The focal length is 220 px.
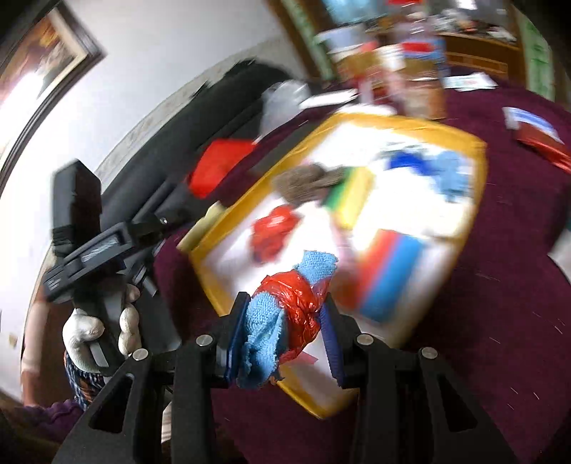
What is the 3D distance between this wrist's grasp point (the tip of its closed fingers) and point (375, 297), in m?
0.075

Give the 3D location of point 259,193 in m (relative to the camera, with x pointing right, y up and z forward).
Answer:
(-0.033, 0.060, 0.282)

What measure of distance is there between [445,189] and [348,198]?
10.6 centimetres

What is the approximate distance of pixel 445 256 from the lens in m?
0.158

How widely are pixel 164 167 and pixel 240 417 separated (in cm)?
113.8

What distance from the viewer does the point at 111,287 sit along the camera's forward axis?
0.145 metres

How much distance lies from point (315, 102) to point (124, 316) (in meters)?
0.512

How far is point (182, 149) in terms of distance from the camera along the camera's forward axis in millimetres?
999

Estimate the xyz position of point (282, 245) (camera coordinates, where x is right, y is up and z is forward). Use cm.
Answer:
(-0.2, -0.5, 23.5)

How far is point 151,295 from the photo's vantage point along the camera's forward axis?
912 mm

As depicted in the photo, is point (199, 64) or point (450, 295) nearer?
point (450, 295)

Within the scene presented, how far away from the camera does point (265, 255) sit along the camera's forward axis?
23.5cm

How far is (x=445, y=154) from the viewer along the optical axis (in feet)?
0.620

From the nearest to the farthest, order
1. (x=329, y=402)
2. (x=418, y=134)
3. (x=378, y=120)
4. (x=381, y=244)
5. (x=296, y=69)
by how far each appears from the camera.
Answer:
(x=329, y=402) → (x=381, y=244) → (x=418, y=134) → (x=378, y=120) → (x=296, y=69)

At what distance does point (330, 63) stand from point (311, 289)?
1.739m

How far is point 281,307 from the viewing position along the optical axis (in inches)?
3.80

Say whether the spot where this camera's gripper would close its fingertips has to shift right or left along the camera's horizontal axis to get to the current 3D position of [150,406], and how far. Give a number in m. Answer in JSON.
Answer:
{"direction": "left", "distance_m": 0.044}

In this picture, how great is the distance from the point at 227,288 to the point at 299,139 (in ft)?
0.917

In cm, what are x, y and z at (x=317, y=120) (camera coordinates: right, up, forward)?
(6.5, 23.5, 38.4)

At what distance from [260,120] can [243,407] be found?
126.1 cm

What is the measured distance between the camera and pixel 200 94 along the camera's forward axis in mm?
1046

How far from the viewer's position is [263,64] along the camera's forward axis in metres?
1.093

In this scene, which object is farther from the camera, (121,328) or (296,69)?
(296,69)

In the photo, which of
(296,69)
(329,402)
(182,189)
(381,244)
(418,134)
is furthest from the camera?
(296,69)

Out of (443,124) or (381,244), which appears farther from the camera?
(443,124)

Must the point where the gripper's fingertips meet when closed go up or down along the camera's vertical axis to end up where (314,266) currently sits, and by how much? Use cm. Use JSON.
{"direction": "up", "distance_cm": 2.3}

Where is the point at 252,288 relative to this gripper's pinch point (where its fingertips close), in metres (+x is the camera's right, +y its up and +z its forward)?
(-0.036, -0.016, 0.105)
